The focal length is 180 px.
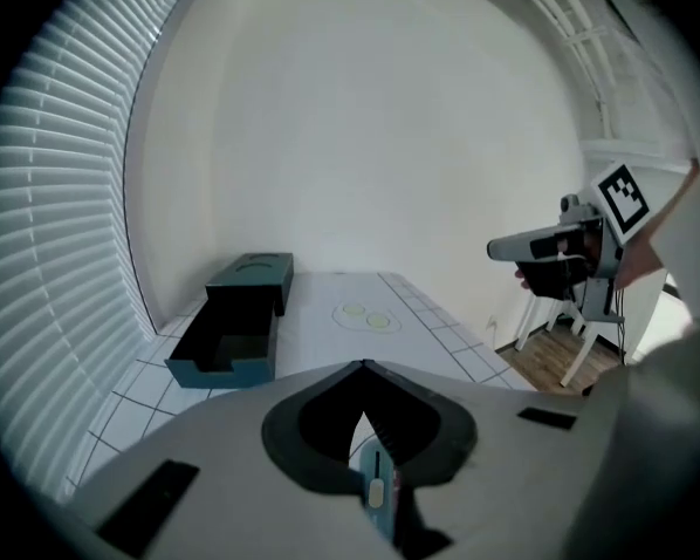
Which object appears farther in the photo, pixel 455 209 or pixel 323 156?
pixel 455 209

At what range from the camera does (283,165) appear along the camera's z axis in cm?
45.6

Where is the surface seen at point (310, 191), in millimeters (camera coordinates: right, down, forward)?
(-121, -268, 498)

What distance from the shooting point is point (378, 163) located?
19.93 inches

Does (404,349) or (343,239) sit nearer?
(404,349)

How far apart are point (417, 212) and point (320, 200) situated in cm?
34.0

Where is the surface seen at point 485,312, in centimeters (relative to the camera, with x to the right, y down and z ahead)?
(77.0, 18.7, 84.7)

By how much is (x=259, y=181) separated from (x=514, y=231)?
1182mm

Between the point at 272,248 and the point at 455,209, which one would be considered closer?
the point at 272,248

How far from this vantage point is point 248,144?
1.349 ft

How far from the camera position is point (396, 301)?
0.453 m

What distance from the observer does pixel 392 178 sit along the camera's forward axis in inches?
20.88

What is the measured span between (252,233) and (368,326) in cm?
44.1

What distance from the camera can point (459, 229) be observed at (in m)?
0.638

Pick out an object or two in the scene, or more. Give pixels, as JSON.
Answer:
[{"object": "utility knife", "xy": [375, 492]}]

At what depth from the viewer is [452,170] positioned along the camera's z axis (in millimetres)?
552

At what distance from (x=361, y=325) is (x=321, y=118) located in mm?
602

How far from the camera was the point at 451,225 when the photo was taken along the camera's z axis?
2.053ft
